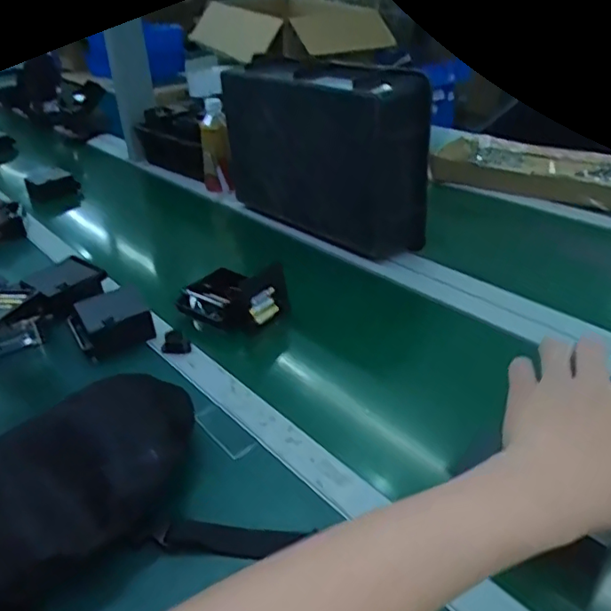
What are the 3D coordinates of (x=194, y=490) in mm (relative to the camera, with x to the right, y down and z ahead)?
(-102, 170, 533)

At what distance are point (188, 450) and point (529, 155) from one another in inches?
45.49

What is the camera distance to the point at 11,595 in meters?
0.43

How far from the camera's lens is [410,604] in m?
0.28

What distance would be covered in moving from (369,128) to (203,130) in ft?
1.68

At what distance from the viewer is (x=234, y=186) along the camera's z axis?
1268 millimetres

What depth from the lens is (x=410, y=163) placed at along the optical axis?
2.827 feet

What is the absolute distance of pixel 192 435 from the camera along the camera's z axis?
0.56m

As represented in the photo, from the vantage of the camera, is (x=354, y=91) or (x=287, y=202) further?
(x=287, y=202)

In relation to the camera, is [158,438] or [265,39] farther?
[265,39]

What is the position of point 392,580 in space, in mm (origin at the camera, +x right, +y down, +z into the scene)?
(41, 129, 272)

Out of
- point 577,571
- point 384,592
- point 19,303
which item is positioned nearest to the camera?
point 384,592

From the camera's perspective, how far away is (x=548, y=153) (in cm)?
139.1

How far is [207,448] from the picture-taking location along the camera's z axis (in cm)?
56.2

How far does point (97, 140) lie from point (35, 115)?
0.33 metres

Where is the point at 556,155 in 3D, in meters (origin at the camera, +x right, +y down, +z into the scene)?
(0.587, -0.350, 1.360)

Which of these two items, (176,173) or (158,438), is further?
(176,173)

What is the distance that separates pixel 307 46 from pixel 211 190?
1.65 meters

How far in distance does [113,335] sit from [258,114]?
0.52 m

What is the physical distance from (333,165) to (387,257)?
0.17 m

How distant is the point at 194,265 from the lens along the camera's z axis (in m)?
1.72

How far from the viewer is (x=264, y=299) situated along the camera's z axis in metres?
0.80

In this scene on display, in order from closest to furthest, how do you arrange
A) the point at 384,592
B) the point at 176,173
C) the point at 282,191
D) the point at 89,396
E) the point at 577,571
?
the point at 384,592, the point at 577,571, the point at 89,396, the point at 282,191, the point at 176,173
